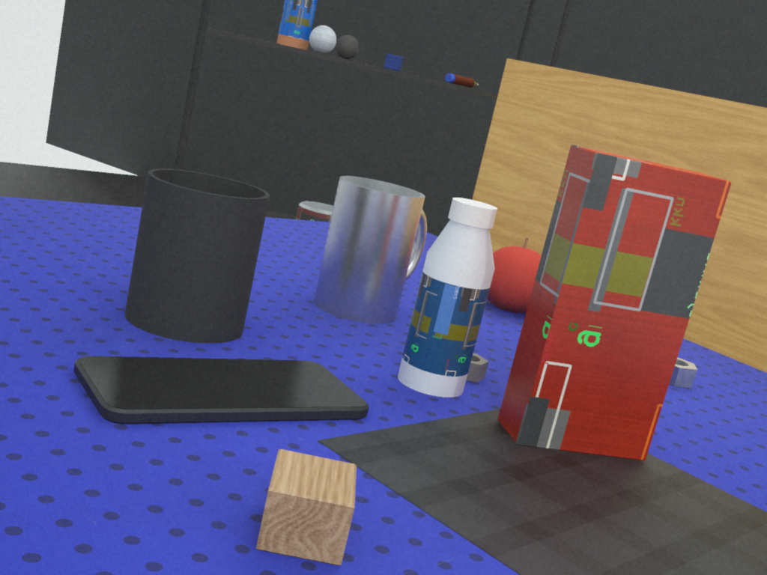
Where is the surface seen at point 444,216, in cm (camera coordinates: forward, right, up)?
(412.9, 27.0, 31.4)

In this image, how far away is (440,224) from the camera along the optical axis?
163.16 inches

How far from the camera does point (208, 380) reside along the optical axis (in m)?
0.532

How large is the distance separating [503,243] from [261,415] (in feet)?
2.685

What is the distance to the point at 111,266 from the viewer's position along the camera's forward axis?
74.7cm

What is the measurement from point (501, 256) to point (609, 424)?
0.333m

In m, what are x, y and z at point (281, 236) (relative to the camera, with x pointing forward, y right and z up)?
(1.014, -0.111, 0.056)

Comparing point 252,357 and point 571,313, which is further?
point 252,357

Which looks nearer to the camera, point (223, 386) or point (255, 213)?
point (223, 386)

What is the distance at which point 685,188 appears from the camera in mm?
540

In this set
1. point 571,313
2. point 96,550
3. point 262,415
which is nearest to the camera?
point 96,550

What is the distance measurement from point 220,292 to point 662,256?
0.279m

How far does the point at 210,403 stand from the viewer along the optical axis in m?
0.501

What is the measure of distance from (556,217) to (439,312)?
0.100 m

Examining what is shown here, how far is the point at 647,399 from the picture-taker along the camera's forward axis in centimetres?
57.4

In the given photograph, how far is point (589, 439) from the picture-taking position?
0.573m

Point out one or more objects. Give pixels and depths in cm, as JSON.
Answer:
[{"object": "bottle", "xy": [450, 302], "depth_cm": 60.4}, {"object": "mug", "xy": [195, 256], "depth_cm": 59.9}]

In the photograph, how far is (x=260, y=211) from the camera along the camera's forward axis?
618mm
